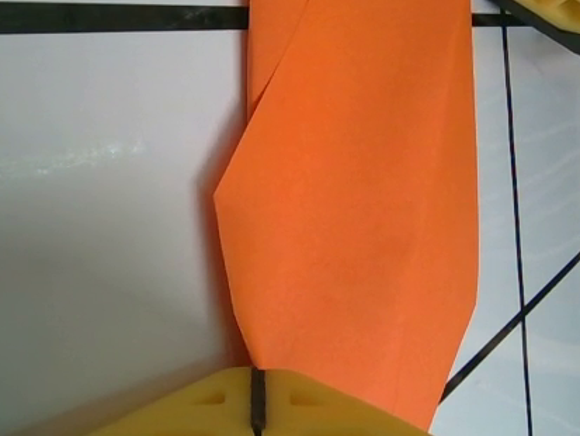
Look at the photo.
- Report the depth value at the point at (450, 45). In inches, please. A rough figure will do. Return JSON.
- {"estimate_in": 5}
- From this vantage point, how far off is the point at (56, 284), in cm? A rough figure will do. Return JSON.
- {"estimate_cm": 7}
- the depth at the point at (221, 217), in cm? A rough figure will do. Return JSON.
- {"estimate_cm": 9}
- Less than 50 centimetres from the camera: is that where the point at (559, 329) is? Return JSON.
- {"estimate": true}
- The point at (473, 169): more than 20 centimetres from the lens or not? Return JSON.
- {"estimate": false}
